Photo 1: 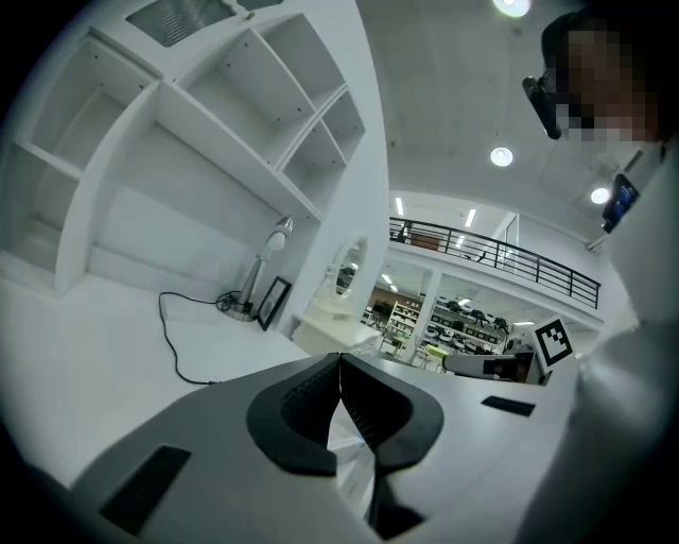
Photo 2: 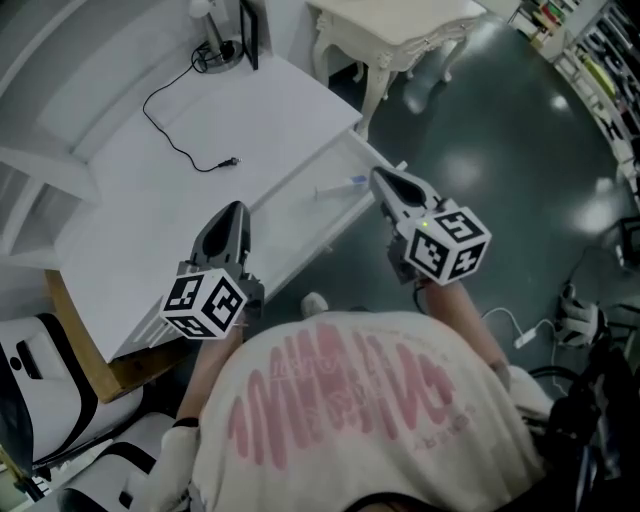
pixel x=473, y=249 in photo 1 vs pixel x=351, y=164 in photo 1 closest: pixel x=351, y=164 in photo 1
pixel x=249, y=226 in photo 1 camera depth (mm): 644
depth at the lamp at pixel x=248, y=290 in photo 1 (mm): 582
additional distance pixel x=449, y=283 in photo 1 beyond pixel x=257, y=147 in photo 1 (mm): 3097
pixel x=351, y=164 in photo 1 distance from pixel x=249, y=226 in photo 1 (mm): 569
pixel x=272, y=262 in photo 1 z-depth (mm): 725
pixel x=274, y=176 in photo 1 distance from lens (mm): 434
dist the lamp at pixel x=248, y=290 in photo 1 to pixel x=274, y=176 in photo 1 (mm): 425
